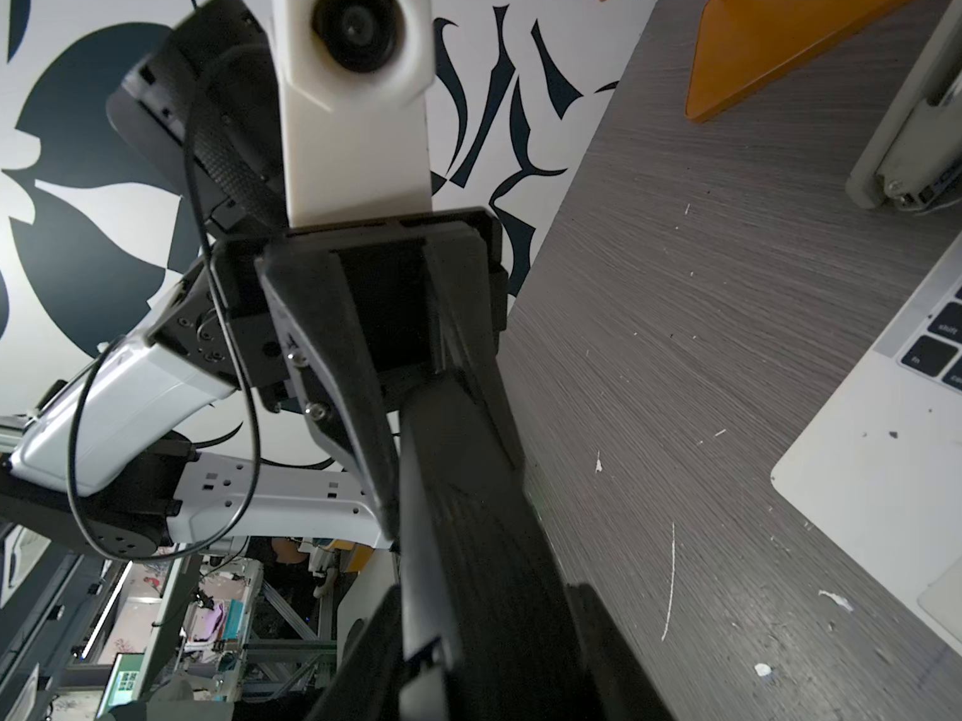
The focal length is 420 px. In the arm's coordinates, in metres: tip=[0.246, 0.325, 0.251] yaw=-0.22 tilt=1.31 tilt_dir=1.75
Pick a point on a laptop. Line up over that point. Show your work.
Laptop: pixel (957, 465)
Where the gripper would land: (916, 656)
Gap right in the picture ≈ 0.051 m
Gap up in the picture ≈ 0.069 m
Picture right, in the arm's axes = (cos(yaw), sin(yaw)) = (cos(-0.22), sin(-0.22)) = (0.976, -0.218)
Picture up, in the arm's axes = (-sin(yaw), cos(yaw)) = (0.218, 0.976)
Move = gap right · picture right + gap up · picture up = 0.051 · (0.976, -0.218) + 0.069 · (0.218, 0.976) = (0.065, 0.056) m
Goal = tip + move = (0.246, 0.325) + (0.065, 0.056) = (0.311, 0.381) m
Length of the move = √(0.065² + 0.056²) = 0.086 m
Lined up to begin with (within 0.02 m)? 0.086 ≥ 0.02, so no
